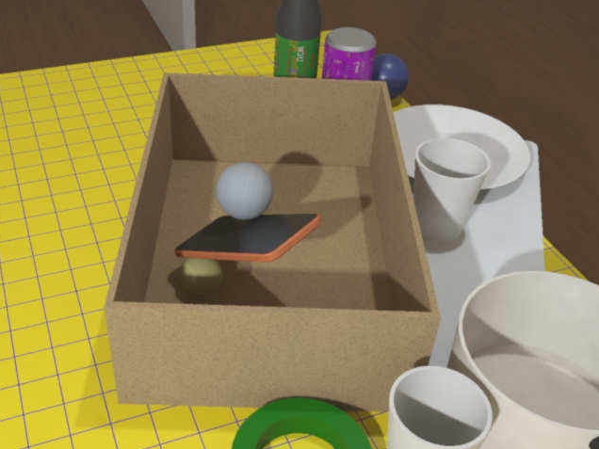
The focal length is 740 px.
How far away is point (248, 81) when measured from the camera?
85.9cm

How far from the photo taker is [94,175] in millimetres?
893

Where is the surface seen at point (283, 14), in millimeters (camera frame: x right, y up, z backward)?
(-21, 268, -943)

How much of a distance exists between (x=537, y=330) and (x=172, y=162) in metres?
0.474

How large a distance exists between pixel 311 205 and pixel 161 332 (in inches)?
13.01

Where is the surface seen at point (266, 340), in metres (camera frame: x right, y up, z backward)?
(-0.027, -0.093, -0.588)

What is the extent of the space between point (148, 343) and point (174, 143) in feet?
1.242

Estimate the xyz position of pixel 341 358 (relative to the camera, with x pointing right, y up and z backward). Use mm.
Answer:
(34, -109, -604)

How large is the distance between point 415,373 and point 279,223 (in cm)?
20.3

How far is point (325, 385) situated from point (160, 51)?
8.032 ft

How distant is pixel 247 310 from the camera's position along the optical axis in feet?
1.865

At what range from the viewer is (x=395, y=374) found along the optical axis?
618 millimetres

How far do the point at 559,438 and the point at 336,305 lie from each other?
0.262 meters

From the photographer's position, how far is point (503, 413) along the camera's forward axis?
0.558 meters

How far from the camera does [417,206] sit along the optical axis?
0.824 meters

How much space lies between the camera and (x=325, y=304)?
743 mm

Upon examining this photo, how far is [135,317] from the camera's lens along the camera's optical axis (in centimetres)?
56.9

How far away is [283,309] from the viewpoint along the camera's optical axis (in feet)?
1.876
